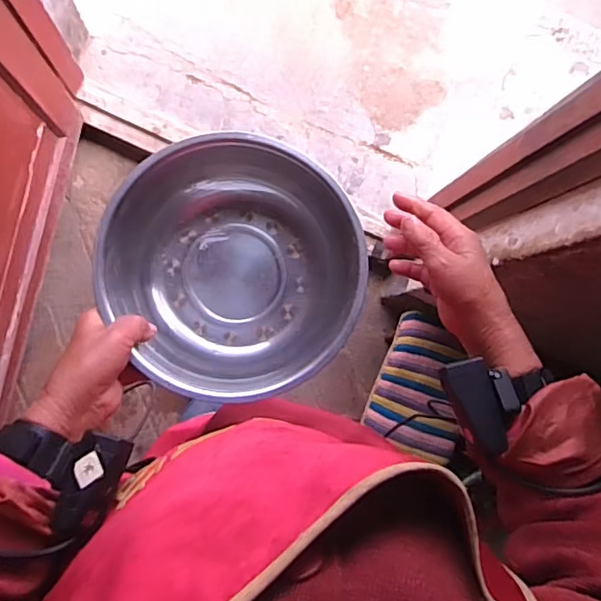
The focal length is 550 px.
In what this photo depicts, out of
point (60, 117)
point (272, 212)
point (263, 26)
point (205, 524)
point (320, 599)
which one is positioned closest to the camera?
point (320, 599)

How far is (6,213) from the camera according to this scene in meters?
0.99

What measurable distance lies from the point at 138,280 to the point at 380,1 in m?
1.22

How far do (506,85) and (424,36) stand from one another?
0.25 meters

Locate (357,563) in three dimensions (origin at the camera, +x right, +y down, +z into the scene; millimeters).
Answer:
(22, 104, 217)

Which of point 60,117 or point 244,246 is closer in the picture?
point 244,246

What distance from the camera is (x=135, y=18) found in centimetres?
130.0

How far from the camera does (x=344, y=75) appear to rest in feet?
4.50

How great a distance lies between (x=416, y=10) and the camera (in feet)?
4.71

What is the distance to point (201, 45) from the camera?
1317mm

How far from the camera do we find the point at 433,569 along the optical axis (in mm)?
219

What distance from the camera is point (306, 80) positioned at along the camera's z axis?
135.6cm

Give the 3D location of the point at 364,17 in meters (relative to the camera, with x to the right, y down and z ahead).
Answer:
(0.161, -0.712, 1.380)

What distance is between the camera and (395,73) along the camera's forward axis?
1382 millimetres

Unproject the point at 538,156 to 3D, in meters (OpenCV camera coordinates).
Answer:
(0.281, -0.170, 0.649)

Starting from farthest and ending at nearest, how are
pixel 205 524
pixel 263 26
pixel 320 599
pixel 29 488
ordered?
1. pixel 263 26
2. pixel 29 488
3. pixel 205 524
4. pixel 320 599

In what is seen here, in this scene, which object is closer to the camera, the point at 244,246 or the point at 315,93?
the point at 244,246

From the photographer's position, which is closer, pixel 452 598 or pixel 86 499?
pixel 452 598

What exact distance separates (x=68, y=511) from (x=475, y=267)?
34.8cm

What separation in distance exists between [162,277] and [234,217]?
3.54 inches

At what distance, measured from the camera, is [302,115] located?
4.424 feet

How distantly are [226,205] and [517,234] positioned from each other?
39.1 centimetres

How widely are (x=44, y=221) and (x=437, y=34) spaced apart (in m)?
1.08
